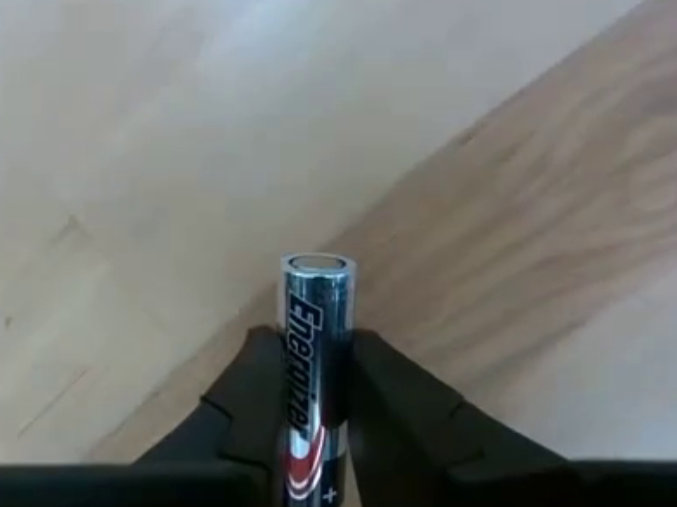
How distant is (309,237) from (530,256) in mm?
46

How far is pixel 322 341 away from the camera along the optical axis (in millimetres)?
94

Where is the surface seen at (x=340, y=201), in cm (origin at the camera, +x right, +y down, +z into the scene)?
(0.0, -1.1, 11.8)

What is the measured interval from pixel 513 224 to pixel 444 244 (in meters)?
0.014

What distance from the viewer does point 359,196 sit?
0.386 ft

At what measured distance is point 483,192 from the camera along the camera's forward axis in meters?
0.118

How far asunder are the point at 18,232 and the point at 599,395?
13.4 cm

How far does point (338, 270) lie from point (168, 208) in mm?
45

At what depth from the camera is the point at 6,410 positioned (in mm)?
129

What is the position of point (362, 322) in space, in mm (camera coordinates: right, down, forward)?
(5, 15, 125)

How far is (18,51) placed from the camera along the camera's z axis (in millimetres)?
108

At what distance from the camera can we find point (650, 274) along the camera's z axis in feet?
0.404

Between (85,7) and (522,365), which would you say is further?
(522,365)

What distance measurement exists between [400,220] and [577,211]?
0.035m

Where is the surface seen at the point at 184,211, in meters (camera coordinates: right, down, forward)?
(-0.033, -0.009, 0.118)

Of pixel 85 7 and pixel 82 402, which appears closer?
pixel 85 7

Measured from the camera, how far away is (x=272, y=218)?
0.389 ft

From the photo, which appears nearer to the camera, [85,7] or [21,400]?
[85,7]

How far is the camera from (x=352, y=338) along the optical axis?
9.8 cm

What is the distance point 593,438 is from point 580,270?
0.040 meters

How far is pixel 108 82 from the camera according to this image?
110 millimetres
